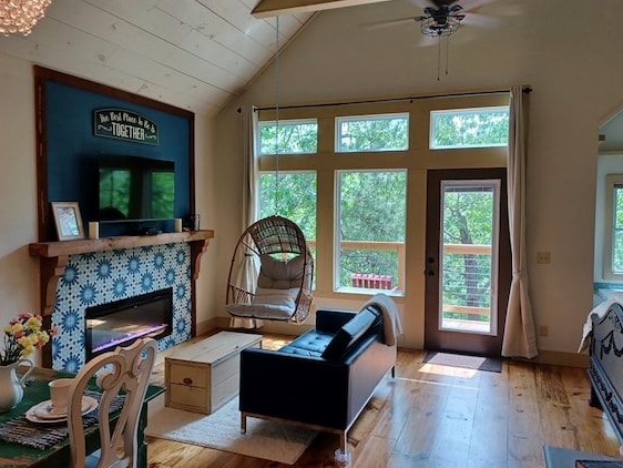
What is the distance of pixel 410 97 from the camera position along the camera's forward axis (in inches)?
208

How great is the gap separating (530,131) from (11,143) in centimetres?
473

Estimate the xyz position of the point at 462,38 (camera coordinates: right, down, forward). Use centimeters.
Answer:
(162, -210, 509)

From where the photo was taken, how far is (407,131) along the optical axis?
5.38 m

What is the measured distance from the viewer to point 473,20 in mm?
4923

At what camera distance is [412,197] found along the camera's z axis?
535 centimetres

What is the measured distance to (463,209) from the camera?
17.1 feet

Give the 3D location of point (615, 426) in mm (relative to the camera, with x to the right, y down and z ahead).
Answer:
(1922, 1214, 3048)

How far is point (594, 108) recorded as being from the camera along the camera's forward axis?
4715mm

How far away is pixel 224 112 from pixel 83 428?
4973 mm

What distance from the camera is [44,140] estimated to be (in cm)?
383

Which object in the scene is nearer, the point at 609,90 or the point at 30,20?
the point at 30,20

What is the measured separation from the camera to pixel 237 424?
11.5ft

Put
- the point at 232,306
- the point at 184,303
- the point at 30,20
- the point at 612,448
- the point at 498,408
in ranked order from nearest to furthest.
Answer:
the point at 30,20, the point at 612,448, the point at 498,408, the point at 232,306, the point at 184,303

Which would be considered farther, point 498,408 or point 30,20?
point 498,408

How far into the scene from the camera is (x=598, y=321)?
3773mm

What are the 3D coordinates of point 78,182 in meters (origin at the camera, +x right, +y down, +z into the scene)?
(-2.06, -0.46, 4.17)

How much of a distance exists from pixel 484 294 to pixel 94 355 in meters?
3.98

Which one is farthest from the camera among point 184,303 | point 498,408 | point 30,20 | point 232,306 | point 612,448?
point 184,303

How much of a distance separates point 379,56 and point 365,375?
3648mm

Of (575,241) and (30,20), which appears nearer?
(30,20)

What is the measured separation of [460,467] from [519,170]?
3.02m

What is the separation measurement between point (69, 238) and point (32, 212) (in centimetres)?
36
